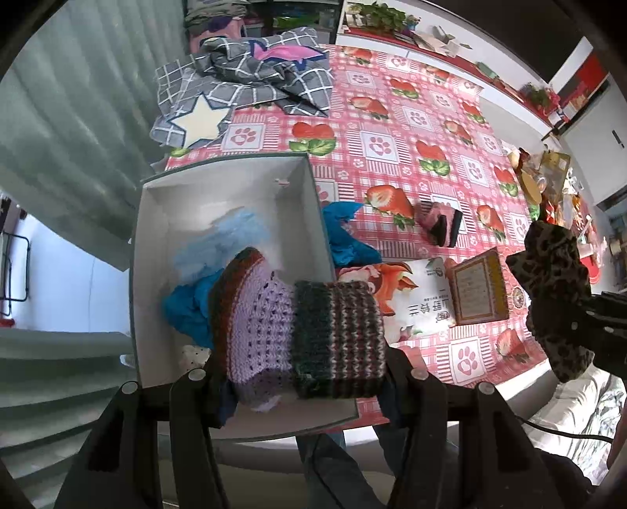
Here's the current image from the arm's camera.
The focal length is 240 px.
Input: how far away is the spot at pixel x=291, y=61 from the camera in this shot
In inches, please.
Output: 13 in.
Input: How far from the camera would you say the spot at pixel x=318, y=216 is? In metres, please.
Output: 0.24 m, roughly.
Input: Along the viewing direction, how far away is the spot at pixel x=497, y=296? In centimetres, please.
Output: I'd estimate 19 cm.
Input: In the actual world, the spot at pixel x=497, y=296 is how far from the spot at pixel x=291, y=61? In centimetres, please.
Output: My estimate is 49 cm.
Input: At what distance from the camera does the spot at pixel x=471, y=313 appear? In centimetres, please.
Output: 23 cm.
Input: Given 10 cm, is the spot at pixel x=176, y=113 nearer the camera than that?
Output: no
